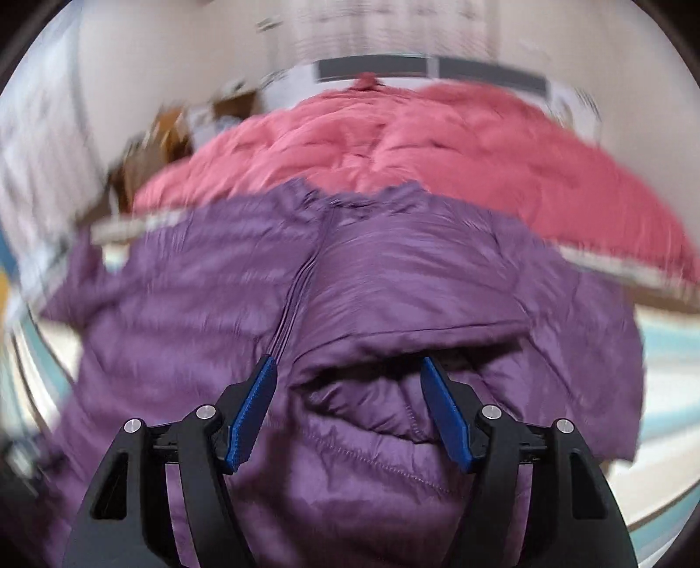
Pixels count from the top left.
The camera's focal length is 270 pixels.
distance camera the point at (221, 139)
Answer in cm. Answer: Roughly 68.6 centimetres.
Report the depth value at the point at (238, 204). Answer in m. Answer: Roughly 0.283 metres.
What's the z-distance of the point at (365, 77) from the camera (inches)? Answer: Roughly 52.5 inches.
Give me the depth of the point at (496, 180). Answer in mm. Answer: Roughly 389 millimetres.
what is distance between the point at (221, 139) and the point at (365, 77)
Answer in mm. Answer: Roughly 1230 millimetres.
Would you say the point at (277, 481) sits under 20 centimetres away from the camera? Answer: Yes.
